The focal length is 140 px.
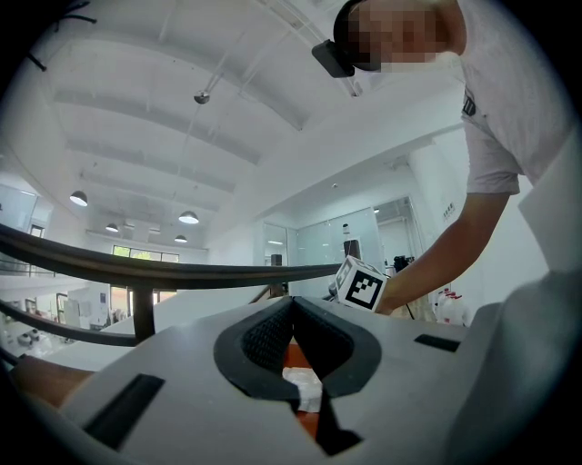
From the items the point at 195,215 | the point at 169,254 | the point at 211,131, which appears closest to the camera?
the point at 211,131

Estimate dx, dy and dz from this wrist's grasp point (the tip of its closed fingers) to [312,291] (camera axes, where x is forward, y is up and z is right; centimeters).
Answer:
(409.9, -186.7, 64.6)

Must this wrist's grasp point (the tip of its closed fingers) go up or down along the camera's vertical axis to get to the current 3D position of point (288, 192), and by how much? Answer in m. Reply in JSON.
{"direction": "up", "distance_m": 0.851}

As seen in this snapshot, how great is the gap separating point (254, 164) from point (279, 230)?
92.01 inches

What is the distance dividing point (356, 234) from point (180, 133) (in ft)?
17.65

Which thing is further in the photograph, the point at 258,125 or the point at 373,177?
the point at 373,177

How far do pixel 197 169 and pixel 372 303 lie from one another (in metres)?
5.03

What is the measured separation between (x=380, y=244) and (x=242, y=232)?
4.11 meters

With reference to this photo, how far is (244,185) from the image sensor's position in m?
4.13

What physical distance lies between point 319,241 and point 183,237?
6.31 m

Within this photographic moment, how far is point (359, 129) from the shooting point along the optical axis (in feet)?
5.71

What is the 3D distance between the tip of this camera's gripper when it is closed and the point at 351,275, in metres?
0.12

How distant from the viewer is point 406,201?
10.668ft

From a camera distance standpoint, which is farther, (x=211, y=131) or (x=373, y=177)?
(x=373, y=177)

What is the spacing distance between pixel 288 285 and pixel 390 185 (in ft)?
14.86

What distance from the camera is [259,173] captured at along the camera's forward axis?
3.57 meters

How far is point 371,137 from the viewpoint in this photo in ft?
5.27

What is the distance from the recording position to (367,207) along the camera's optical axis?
3.65 metres

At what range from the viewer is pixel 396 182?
3.13 metres

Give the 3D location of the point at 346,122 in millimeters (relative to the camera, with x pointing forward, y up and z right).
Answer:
(1905, 1915, 946)

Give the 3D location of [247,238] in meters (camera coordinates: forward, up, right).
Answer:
(3.984, -0.171, -1.319)

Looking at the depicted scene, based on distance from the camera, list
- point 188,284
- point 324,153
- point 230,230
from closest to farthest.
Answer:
point 188,284 < point 324,153 < point 230,230

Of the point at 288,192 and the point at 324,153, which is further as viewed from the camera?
the point at 288,192

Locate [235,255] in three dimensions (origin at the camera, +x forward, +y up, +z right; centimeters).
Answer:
(443.5, -78.3, -193.3)

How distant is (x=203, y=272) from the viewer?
37.6 centimetres

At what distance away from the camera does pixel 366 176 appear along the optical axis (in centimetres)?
369.6

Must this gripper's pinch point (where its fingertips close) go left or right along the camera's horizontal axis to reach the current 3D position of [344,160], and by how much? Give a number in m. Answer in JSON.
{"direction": "right", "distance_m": 0.793}
